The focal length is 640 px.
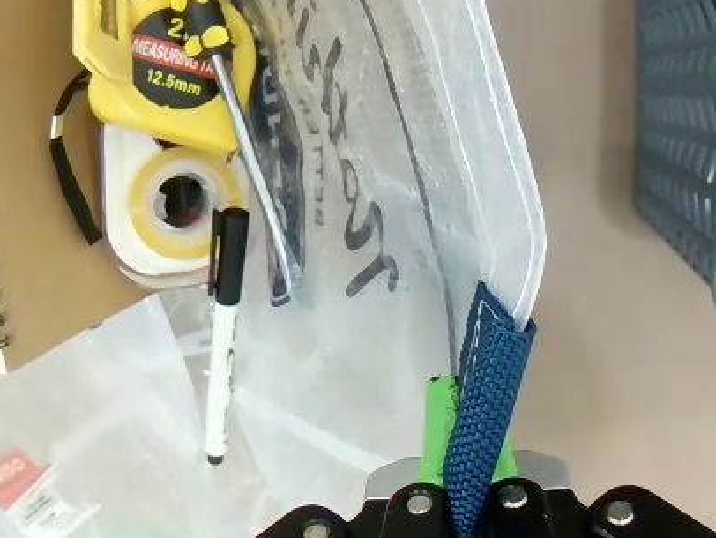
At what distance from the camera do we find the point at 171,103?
0.656ft

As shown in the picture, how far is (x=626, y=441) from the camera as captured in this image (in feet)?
1.070

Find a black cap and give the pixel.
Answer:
(228, 254)

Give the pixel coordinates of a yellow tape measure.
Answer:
[171, 50]

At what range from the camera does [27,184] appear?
0.656ft

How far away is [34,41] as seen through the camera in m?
0.187

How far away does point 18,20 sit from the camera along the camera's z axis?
176mm

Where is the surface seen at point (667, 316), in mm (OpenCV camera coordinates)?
(162, 25, 310)

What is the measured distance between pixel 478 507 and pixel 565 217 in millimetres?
231

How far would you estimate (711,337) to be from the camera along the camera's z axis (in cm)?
30.8

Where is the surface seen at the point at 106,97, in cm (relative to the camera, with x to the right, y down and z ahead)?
(-8.3, -5.7, 19.7)

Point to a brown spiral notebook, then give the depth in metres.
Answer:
[9, 168], 0.190 metres

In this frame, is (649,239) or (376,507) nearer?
(376,507)

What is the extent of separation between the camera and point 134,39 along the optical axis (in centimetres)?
19.2

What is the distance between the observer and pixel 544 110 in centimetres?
30.0

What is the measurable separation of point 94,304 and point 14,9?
0.120 m

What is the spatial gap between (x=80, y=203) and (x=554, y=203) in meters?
0.218

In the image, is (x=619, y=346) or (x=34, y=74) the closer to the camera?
(x=34, y=74)

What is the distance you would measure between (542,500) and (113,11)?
0.619ft
